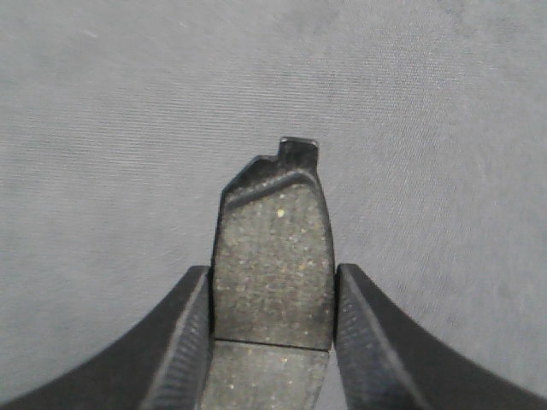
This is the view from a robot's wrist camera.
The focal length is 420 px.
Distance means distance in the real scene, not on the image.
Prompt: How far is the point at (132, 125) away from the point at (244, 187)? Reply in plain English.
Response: The distance from the point at (132, 125) to the point at (244, 187) is 0.219m.

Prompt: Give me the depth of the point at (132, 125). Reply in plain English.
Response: In this image, the depth of the point at (132, 125) is roughly 0.308m.

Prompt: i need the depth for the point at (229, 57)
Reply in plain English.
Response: The point at (229, 57) sits 0.318m from the camera.

